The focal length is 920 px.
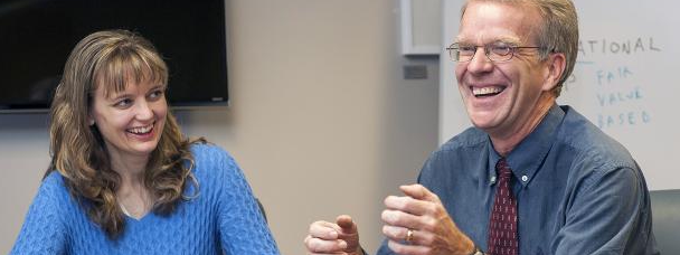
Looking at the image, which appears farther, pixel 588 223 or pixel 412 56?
pixel 412 56

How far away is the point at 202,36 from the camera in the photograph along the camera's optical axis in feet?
9.83

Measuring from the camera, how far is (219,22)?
9.88 ft

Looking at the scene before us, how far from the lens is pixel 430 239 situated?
4.17 feet

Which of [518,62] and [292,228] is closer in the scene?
[518,62]

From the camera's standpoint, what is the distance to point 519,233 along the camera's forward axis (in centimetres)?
142

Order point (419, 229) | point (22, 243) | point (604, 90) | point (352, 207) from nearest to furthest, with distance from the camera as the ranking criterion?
point (419, 229) → point (22, 243) → point (604, 90) → point (352, 207)

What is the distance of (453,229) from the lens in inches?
51.2

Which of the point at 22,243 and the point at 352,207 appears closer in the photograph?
the point at 22,243

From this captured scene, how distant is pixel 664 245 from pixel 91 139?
111 cm

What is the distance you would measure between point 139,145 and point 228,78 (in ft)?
4.31

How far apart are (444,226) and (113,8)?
192cm

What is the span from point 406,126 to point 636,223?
203cm

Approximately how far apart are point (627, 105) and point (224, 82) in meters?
1.28

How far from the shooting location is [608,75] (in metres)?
2.81

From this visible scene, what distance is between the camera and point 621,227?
1294 mm

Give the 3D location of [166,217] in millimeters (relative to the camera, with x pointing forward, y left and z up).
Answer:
(1812, 342, -177)

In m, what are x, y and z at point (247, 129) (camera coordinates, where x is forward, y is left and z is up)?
(3.19, 0.32, -0.01)

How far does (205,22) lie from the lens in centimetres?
300

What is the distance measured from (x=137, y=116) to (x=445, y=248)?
2.55 feet

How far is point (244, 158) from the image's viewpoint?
3.20 m

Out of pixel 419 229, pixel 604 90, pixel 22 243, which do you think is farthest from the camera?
pixel 604 90

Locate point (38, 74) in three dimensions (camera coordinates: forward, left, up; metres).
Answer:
(2.87, 0.94, 0.17)
